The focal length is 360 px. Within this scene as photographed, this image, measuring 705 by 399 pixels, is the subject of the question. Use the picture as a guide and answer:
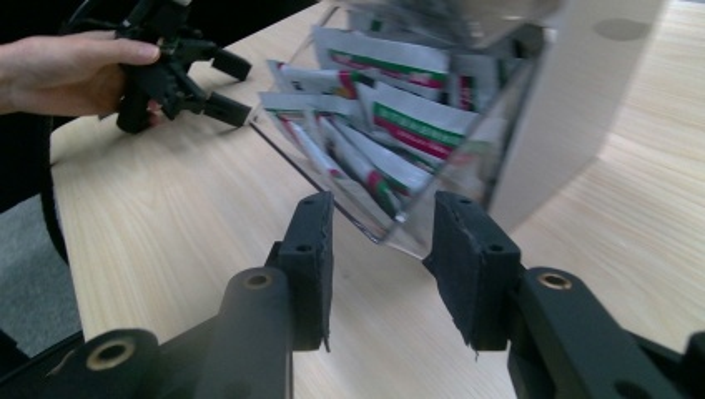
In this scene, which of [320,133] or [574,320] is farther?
[320,133]

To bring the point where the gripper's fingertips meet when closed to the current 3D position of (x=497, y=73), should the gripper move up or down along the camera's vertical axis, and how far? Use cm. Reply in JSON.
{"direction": "up", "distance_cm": 5.6}

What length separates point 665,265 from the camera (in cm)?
19.5

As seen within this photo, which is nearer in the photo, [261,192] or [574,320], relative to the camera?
[574,320]

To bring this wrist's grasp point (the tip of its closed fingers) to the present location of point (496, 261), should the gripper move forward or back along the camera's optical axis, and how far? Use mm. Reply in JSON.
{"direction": "back", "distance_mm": 40}

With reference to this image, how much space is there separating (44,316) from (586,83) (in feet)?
4.946

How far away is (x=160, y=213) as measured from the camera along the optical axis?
29.7 centimetres

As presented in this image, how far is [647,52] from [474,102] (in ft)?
0.918

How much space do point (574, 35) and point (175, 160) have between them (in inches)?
12.85

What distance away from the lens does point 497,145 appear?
0.163 m

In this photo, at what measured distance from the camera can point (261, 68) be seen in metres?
0.437

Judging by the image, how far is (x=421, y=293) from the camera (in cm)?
21.1

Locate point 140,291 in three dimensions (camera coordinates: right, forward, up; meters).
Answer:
(-0.147, 0.249, -0.064)

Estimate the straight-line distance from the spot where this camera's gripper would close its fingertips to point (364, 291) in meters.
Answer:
0.117

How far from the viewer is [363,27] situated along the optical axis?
0.201 meters

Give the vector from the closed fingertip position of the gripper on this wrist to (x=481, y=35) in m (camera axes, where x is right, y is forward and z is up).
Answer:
(0.036, 0.013, 0.064)

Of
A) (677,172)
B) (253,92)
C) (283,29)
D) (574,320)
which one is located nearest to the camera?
(574,320)

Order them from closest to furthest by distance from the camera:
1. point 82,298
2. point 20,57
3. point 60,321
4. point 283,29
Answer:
point 82,298 < point 20,57 < point 283,29 < point 60,321

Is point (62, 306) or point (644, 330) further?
point (62, 306)

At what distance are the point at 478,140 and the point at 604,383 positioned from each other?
11.4 cm

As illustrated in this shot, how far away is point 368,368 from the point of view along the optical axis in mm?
189

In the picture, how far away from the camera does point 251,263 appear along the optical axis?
0.247 metres

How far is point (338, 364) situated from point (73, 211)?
0.930 ft

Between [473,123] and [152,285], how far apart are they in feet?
0.768

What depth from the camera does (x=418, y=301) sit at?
20.8 centimetres

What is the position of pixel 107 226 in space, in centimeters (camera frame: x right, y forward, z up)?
(-20.4, 29.9, -2.3)

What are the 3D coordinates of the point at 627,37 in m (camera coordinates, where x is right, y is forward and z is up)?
(0.133, 0.173, 0.078)
